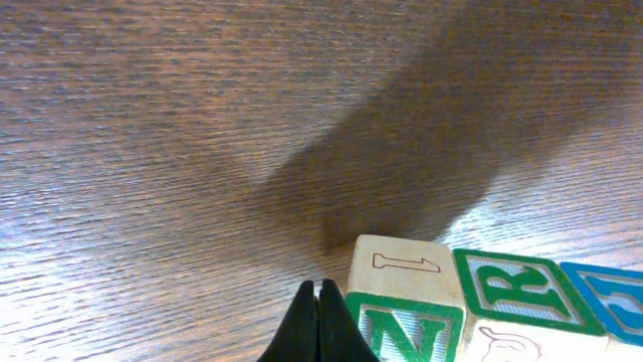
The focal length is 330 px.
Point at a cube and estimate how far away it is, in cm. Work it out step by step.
Position in the image: (405, 298)
Edges: (346, 294), (464, 307)
Size in pixels = sqrt((464 - 346)^2 + (307 - 294)^2) = 119 px
Physical size ≈ 2.9 cm
Depth = focal length * physical size / size in pixels = 330 * 2.9 / 119 = 8.0 cm
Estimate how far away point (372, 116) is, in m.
0.098
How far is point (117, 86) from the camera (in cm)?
7.6
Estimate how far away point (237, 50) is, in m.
0.082
